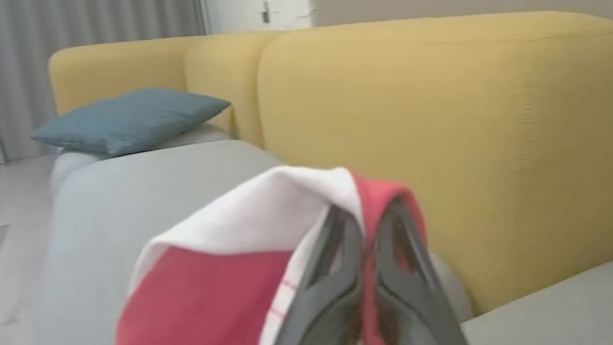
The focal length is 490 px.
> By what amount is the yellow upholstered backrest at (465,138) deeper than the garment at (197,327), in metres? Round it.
about 0.6 meters
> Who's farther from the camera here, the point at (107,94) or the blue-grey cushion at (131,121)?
the point at (107,94)
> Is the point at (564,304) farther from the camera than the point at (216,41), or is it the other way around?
the point at (216,41)
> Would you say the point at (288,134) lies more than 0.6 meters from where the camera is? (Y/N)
Y
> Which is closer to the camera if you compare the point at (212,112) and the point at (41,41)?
the point at (212,112)
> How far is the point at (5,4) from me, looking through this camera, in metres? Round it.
about 3.2 meters
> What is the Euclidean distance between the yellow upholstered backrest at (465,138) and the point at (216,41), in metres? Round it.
about 1.7 meters
